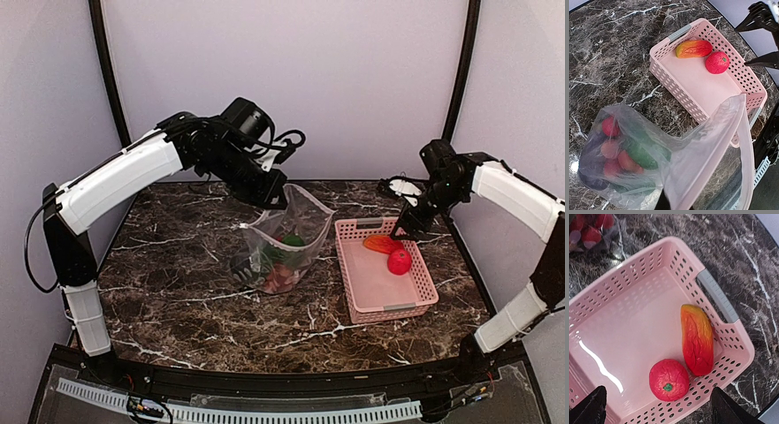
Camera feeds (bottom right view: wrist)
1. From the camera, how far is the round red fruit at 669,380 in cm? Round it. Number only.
19
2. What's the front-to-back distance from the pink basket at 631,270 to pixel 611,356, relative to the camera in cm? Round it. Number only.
4
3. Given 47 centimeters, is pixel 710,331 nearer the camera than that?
Yes
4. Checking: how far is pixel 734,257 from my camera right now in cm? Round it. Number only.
29
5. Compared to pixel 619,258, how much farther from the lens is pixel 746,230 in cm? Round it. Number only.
5
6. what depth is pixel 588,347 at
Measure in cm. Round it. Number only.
23
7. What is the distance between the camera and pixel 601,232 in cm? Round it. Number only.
22
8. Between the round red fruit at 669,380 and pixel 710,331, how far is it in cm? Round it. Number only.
9
